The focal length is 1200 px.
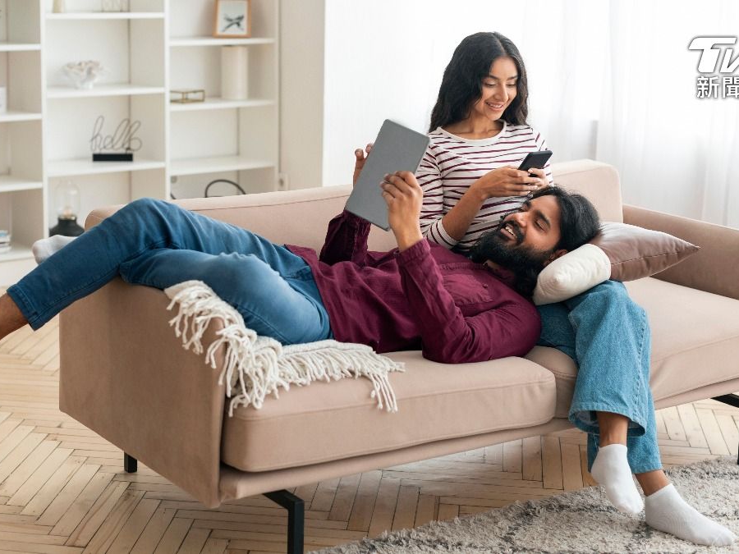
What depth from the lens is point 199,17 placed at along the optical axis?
18.1 ft

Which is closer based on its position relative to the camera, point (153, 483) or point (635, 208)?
point (153, 483)

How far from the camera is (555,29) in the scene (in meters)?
5.20

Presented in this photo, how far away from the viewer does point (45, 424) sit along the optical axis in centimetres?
348

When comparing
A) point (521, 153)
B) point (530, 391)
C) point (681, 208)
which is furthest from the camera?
point (681, 208)

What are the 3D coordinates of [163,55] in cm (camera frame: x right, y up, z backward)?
(-89, 96, -518)

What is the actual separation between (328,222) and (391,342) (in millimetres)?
564

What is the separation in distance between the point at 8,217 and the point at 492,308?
298 cm

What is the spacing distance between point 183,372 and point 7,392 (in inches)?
56.9

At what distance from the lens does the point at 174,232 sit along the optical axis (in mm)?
2677

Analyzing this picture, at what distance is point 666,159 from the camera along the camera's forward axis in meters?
4.78

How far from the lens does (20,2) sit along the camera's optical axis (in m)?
4.89

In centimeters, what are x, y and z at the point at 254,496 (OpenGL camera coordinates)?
(-29, -56, -305)

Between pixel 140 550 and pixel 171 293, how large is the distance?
64cm

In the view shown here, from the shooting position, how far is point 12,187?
488cm

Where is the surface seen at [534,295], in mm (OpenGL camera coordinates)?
(409, -45, -2987)

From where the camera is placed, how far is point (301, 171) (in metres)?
5.51

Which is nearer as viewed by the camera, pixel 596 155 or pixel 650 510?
pixel 650 510

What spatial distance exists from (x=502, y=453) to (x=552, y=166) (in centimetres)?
91

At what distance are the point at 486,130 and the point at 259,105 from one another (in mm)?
2239

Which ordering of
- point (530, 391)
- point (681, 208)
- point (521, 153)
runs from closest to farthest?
point (530, 391)
point (521, 153)
point (681, 208)

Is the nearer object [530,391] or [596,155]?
[530,391]

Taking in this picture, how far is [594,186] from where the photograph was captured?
373 centimetres
